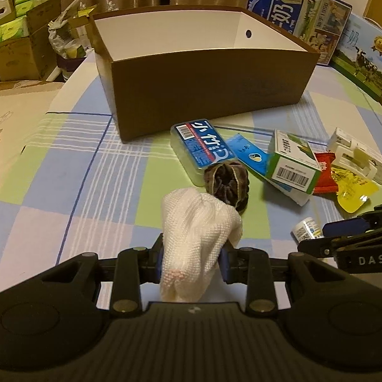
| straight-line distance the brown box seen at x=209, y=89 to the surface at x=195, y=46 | 267 mm |
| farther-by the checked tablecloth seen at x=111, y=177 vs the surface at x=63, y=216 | 37 mm |
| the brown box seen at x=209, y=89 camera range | 284 mm |
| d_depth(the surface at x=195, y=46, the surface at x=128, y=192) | 207 mm |
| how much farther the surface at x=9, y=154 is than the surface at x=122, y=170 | 321 mm |
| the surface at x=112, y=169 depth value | 273 mm |
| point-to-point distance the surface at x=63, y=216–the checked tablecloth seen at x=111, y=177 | 74 mm |
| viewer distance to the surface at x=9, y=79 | 816 mm |
